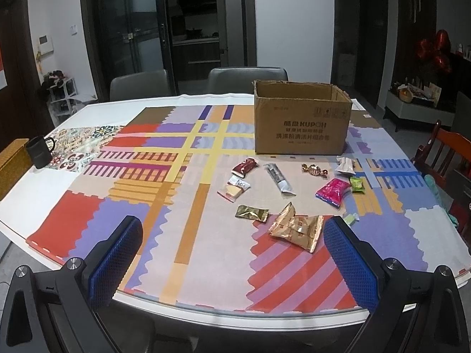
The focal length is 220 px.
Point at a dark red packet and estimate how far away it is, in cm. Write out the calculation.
Position in the image: (246, 167)
Edge pixels: (235, 175), (254, 159)
Size in pixels = sqrt((254 - 235)^2 + (175 - 159)^2) = 25 px
True size: about 5.9 cm
Depth = focal length * true size / size in pixels = 220 * 5.9 / 25 = 51.9 cm
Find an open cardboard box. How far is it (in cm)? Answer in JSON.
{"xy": [301, 123], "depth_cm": 48.9}
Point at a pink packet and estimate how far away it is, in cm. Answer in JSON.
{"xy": [333, 191], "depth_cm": 40.0}
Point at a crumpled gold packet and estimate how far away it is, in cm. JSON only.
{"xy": [298, 228], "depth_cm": 32.7}
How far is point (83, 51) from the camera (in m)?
1.58
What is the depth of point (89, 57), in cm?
162.5
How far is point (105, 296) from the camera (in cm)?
6.2
